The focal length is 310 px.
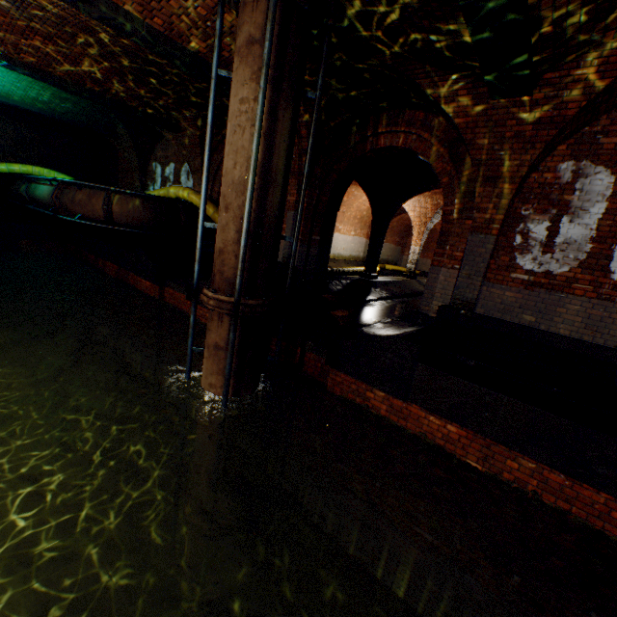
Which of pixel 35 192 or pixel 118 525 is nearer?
pixel 118 525

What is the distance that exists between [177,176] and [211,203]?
4361 mm

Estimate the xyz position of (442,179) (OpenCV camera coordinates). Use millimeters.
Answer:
(2886, -2782, 6668)

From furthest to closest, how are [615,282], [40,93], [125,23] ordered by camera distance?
[40,93], [615,282], [125,23]

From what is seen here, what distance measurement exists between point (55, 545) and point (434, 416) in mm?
7824

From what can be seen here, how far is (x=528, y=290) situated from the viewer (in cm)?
585

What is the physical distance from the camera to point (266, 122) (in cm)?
424

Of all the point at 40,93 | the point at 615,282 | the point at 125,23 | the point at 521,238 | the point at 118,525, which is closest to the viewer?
the point at 125,23

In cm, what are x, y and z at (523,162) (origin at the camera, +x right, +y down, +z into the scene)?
(375, -255, 539)

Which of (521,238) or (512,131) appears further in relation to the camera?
(521,238)

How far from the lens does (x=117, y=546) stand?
6387 mm

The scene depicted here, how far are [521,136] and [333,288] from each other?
6235 mm

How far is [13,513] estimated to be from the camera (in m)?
6.84

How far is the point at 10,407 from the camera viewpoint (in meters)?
9.98

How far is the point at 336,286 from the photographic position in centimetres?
1066

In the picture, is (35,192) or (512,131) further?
(35,192)

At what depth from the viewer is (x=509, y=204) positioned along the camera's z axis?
19.2ft

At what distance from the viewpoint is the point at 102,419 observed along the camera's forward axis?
9688mm

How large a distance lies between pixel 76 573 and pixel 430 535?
261 inches

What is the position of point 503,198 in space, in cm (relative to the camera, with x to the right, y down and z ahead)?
(364, -206, 576)

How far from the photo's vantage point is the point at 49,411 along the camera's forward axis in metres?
9.94

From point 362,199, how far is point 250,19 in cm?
1537

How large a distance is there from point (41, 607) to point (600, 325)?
35.4ft
